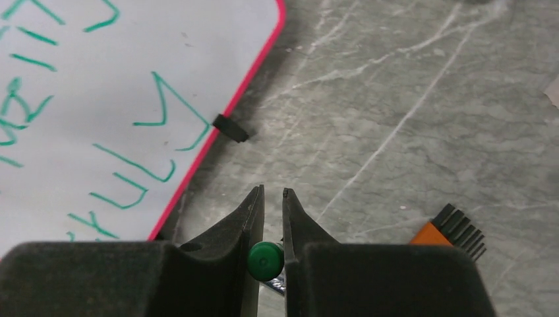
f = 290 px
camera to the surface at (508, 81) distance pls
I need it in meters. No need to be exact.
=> 0.23 meters
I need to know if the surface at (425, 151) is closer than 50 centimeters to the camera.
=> yes
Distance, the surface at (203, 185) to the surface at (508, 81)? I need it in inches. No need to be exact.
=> 12 inches
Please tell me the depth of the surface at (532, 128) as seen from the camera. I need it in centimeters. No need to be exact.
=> 23 centimeters
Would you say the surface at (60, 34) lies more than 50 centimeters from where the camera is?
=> no
